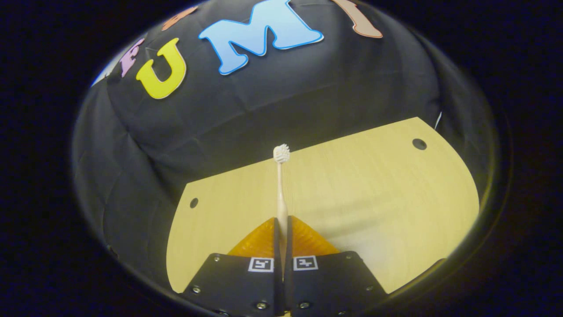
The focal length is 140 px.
In this image, the spot at (x=170, y=177) is behind the spot at (x=294, y=104) by roughly 270 mm.
The distance from the spot at (x=294, y=104) to the spot at (x=208, y=160) is 454 mm.
From where the picture was taken, the spot at (x=284, y=177) is about 411 mm away.
Between the spot at (x=280, y=93) and the spot at (x=208, y=160), the lens is nearest to the spot at (x=280, y=93).
In this image, the depth of the spot at (x=393, y=164) is roughly 292 mm.
From the viewpoint of this photo, the spot at (x=162, y=141) is 501 mm away.
